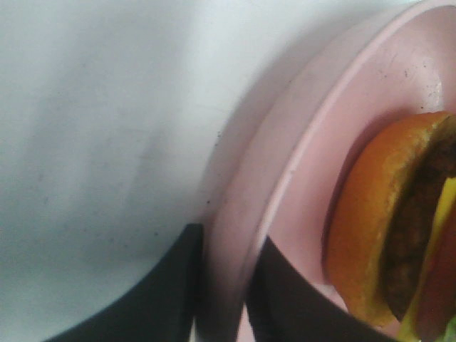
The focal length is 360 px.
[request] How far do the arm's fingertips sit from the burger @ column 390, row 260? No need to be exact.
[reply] 0.06 metres
